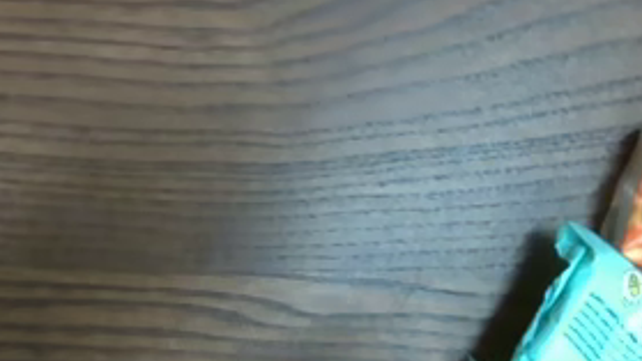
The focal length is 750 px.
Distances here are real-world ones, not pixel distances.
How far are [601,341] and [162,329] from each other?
0.149m

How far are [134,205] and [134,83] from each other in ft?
0.142

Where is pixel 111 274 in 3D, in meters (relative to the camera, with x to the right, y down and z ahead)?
(-0.074, 0.034, 0.262)

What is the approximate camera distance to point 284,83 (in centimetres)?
27.2

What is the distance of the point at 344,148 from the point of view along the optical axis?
27.1 cm

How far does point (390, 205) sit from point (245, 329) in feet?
0.224

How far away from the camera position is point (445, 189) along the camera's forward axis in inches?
10.68

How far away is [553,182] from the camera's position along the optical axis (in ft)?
0.899

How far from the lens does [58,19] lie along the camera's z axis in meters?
0.269

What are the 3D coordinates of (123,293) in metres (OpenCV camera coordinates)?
(-0.070, 0.040, 0.261)

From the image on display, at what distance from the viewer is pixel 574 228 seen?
0.250 meters

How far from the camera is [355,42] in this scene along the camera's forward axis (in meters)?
0.275

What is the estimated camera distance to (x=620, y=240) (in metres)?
0.251

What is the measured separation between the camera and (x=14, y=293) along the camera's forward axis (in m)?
0.259

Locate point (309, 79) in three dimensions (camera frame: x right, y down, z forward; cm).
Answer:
(-0.4, -3.6, 27.2)

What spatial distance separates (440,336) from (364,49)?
0.107m

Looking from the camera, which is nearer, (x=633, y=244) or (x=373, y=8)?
(x=633, y=244)

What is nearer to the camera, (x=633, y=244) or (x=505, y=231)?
(x=633, y=244)

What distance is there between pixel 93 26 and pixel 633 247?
201mm

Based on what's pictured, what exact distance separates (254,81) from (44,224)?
3.53 inches
